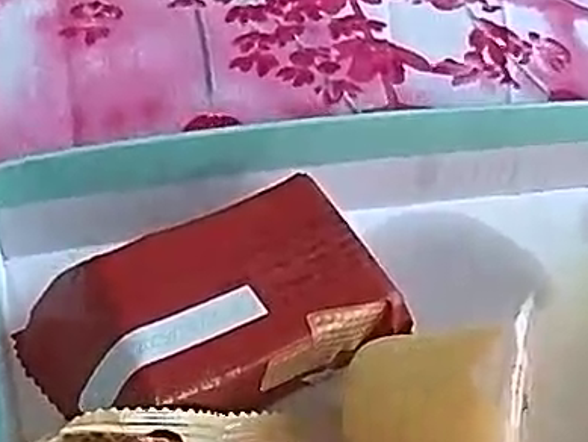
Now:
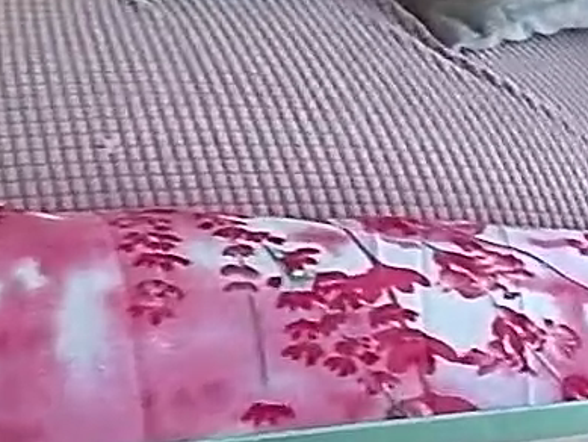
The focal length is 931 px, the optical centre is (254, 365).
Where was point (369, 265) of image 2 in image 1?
out of view
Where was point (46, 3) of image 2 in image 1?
out of view
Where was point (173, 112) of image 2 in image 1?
out of view
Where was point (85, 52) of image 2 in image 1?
out of view
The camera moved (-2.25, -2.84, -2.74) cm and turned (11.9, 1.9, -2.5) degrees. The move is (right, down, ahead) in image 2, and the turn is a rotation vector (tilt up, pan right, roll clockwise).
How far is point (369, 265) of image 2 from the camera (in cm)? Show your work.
In image 1: out of view, so can't triangulate
Estimated depth ≈ 34.1 cm
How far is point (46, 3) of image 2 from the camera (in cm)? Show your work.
In image 1: out of view, so can't triangulate
Estimated depth ≈ 43.5 cm
